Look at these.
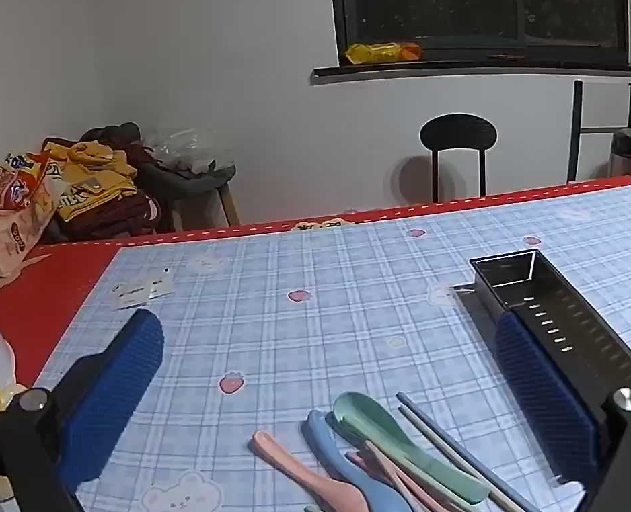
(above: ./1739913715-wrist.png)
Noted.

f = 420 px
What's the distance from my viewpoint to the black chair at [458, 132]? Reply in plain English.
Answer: The scene depth at the black chair at [458, 132] is 1187 mm.
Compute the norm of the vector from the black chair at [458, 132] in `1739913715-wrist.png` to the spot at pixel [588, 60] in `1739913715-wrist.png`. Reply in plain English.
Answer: A straight line from the black chair at [458, 132] in `1739913715-wrist.png` to the spot at pixel [588, 60] in `1739913715-wrist.png` would be 834 mm long.
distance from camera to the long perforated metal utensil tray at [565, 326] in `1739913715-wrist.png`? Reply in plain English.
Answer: The photo places the long perforated metal utensil tray at [565, 326] in `1739913715-wrist.png` at a depth of 395 mm.
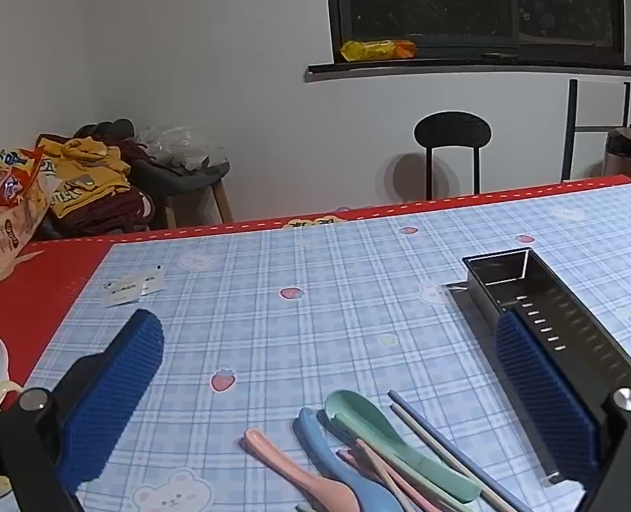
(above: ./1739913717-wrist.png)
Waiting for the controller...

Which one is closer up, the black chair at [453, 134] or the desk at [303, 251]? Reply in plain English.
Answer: Between the black chair at [453, 134] and the desk at [303, 251], the lens is nearest to the desk.
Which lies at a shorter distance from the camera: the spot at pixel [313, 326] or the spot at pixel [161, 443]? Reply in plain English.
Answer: Of the spot at pixel [313, 326] and the spot at pixel [161, 443], the one in front from the camera's view is the spot at pixel [161, 443].
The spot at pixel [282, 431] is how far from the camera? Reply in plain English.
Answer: The spot at pixel [282, 431] lies at roughly 337 mm from the camera.
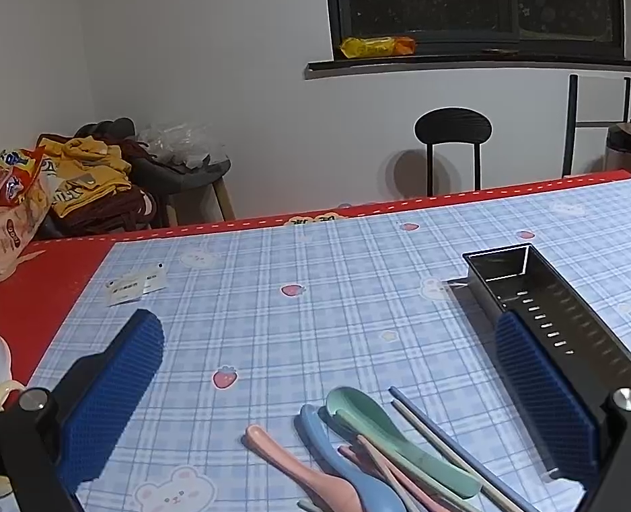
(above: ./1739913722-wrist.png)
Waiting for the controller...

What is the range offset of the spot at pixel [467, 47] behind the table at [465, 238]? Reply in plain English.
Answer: The depth gap between the table at [465, 238] and the farther spot at pixel [467, 47] is 726 mm.
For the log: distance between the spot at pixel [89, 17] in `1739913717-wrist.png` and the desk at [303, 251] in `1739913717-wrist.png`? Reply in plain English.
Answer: A straight line from the spot at pixel [89, 17] in `1739913717-wrist.png` to the desk at [303, 251] in `1739913717-wrist.png` would be 1177 mm long.
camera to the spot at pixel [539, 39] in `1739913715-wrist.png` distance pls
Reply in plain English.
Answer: The distance from the camera to the spot at pixel [539, 39] in `1739913715-wrist.png` comes out to 1341 mm.
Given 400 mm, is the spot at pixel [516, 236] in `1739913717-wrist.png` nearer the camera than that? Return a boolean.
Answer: false
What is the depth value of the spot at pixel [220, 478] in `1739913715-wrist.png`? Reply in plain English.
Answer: The camera is separated from the spot at pixel [220, 478] in `1739913715-wrist.png` by 297 mm.
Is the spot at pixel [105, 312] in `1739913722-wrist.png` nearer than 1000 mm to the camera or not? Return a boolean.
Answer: true
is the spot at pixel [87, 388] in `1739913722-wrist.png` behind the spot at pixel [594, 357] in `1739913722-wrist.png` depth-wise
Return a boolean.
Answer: false
